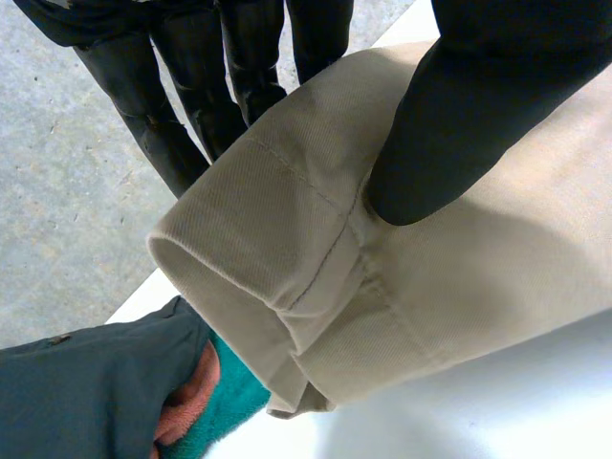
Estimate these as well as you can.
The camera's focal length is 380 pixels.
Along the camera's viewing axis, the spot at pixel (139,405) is 0.25 m out.
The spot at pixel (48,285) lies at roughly 0.58 m from the camera.
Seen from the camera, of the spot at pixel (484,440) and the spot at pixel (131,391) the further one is the spot at pixel (131,391).
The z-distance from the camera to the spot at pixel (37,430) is 0.21 m.
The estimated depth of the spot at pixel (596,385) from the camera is 0.19 m.
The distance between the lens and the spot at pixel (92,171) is 0.58 m.
